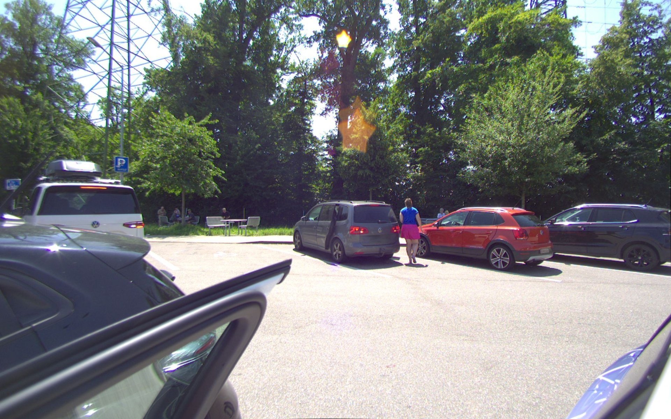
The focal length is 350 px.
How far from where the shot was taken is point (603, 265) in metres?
8.84

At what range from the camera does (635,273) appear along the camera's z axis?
25.5 ft

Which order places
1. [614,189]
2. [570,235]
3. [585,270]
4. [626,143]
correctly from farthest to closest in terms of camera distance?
1. [614,189]
2. [626,143]
3. [570,235]
4. [585,270]

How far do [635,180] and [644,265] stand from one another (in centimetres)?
1521

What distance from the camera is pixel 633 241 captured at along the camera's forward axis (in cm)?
870

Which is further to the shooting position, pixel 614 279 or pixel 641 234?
pixel 641 234

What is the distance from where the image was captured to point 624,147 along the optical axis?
772 inches

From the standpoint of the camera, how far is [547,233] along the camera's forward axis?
8327 mm

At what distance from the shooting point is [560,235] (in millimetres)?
9814

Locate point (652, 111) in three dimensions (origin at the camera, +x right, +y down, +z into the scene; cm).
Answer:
(2184, -618, 2355)

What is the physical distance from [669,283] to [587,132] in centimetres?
1820

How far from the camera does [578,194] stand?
64.0 feet

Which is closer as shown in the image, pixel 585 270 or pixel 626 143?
pixel 585 270

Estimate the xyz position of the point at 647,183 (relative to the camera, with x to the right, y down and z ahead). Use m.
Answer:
(17.67, -1.16, 19.39)

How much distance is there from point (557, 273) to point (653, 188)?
707 inches

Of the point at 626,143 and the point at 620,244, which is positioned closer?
the point at 620,244

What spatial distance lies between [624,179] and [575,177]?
250 centimetres

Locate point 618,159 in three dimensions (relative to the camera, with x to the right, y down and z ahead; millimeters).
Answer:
(15798, -2437, 19048)

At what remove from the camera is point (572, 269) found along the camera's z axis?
823 centimetres

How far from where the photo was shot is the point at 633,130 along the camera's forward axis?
21.5 metres

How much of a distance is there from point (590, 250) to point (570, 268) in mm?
1501

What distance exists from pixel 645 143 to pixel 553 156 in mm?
9869

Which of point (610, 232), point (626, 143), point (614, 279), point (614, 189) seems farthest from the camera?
point (614, 189)
